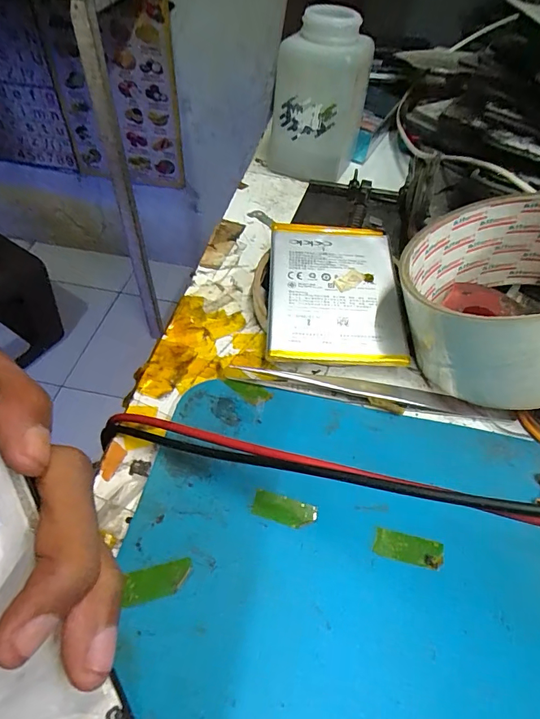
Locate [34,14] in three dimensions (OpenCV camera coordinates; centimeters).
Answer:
(-64.8, -95.1, 120.9)

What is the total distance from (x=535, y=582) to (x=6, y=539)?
0.554 feet

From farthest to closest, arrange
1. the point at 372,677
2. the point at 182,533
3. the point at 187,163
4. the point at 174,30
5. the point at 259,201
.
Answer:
the point at 187,163 > the point at 174,30 > the point at 259,201 > the point at 182,533 > the point at 372,677

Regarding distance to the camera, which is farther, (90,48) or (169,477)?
(90,48)

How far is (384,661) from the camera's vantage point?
5.31 inches

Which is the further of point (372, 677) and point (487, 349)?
point (487, 349)

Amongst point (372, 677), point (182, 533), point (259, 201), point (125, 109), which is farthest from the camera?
point (125, 109)

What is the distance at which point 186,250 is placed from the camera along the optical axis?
1584 mm

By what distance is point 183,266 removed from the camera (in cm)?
163.9

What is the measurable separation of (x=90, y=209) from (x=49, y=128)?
0.269m

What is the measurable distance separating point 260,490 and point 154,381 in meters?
0.069

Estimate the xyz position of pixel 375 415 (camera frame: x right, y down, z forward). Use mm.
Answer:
(46, 24, 190)

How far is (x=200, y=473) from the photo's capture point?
0.167 meters

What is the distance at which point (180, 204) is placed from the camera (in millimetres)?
1500

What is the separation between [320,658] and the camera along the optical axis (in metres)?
0.134

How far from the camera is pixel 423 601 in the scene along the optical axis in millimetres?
146

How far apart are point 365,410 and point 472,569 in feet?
0.231

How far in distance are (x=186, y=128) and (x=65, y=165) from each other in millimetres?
436

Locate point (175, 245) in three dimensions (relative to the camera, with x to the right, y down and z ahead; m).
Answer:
(-0.340, -0.410, 1.578)

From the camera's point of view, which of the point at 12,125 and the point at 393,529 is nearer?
the point at 393,529

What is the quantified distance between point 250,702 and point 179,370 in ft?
0.409

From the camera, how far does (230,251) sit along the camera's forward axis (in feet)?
0.842

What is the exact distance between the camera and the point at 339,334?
19.7cm
